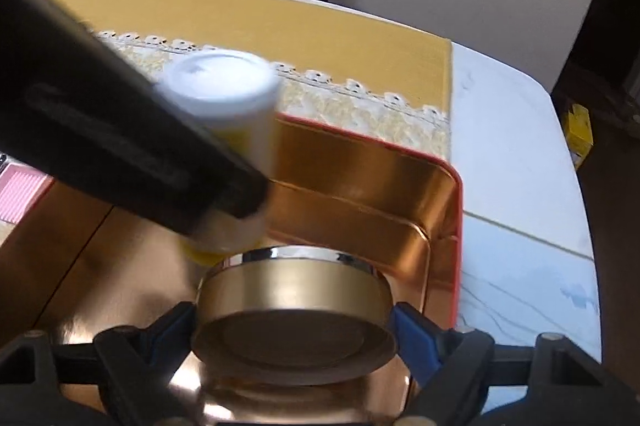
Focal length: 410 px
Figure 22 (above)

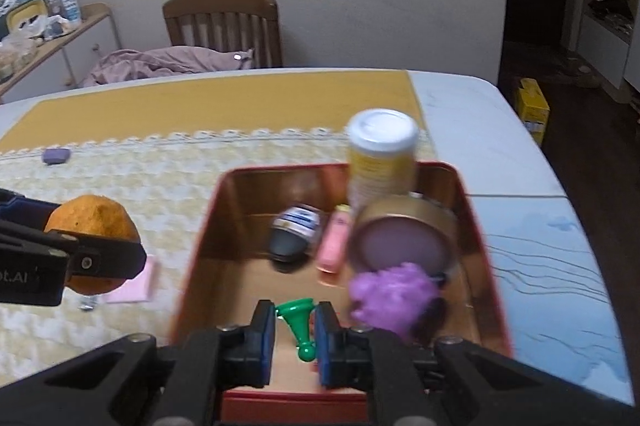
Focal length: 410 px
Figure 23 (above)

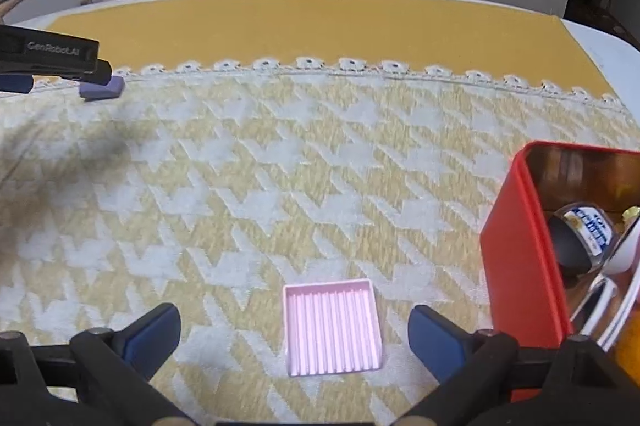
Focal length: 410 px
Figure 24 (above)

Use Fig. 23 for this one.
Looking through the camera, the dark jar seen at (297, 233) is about 31.5 cm away.
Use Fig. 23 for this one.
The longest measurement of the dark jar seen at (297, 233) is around 5.7 cm.
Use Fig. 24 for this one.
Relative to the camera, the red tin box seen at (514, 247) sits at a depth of 16.3 cm.
